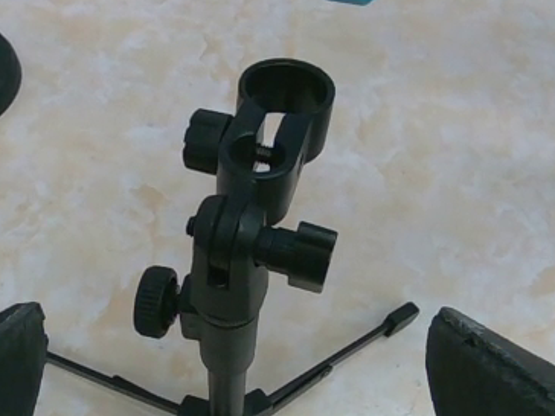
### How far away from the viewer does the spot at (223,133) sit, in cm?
~18.0 cm.

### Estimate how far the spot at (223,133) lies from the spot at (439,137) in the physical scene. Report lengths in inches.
~11.4 in.

